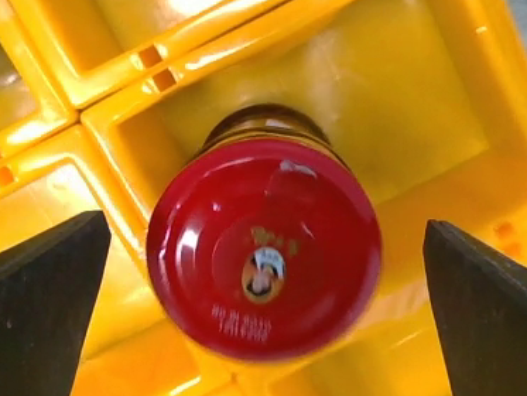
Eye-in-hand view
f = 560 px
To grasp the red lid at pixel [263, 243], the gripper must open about 6.4cm.
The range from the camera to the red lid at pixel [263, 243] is 15.0cm.
